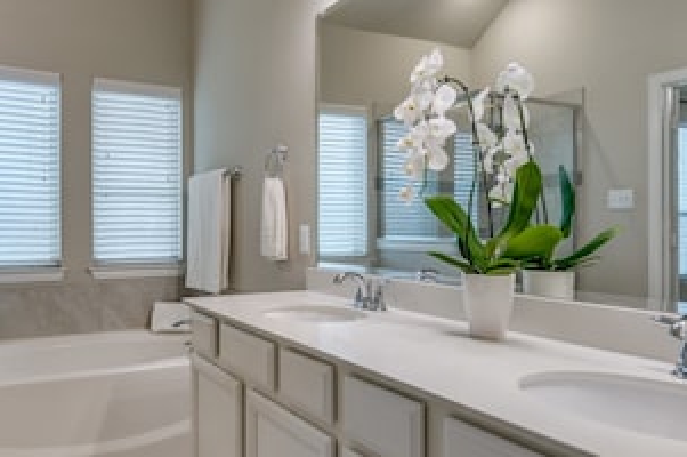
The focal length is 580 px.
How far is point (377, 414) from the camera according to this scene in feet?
3.68

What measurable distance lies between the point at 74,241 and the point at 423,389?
292 cm

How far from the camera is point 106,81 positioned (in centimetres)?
340

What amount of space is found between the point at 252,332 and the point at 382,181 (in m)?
0.76

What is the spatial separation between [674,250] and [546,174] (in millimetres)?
335

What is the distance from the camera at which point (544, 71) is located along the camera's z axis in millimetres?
1491

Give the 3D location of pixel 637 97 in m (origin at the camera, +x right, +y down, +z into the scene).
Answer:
(0.62, -0.28, 1.31)

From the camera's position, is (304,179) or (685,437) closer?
(685,437)

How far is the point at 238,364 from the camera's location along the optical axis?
1691 millimetres

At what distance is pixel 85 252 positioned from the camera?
132 inches

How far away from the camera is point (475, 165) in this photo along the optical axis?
1632 millimetres

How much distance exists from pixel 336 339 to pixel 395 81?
3.21 ft

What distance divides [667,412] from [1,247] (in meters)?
3.25

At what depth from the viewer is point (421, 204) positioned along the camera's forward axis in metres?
1.85

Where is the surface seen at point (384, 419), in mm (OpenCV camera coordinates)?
(70, 358, 1101)

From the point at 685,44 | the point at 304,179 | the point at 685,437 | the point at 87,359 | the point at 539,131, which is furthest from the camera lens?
the point at 87,359

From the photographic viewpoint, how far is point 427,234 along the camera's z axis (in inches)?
73.4

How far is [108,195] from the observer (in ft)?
11.3

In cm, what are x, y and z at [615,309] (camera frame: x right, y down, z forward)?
(57, 17, 131)

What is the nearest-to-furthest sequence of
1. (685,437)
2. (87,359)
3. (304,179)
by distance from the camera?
(685,437) → (304,179) → (87,359)

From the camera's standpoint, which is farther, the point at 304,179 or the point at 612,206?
the point at 304,179

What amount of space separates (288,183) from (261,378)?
120 centimetres

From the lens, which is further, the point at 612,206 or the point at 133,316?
the point at 133,316
